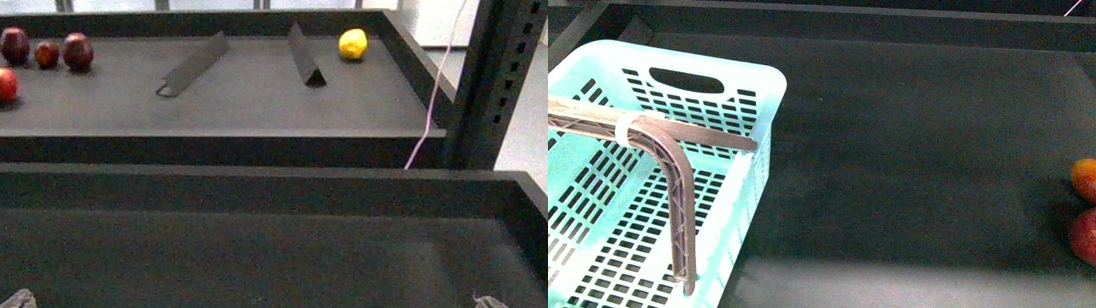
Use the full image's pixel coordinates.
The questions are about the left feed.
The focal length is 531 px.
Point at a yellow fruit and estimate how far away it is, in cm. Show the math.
Pixel: (353, 44)
Endpoints: (352, 28), (352, 62)
Size in pixels = 62 - 28 = 34 px
True size ~ 8.3 cm
Depth = focal length * true size / size in pixels = 531 * 8.3 / 34 = 129.6 cm
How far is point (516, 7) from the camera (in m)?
0.653
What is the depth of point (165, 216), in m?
0.821
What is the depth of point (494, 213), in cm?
78.2
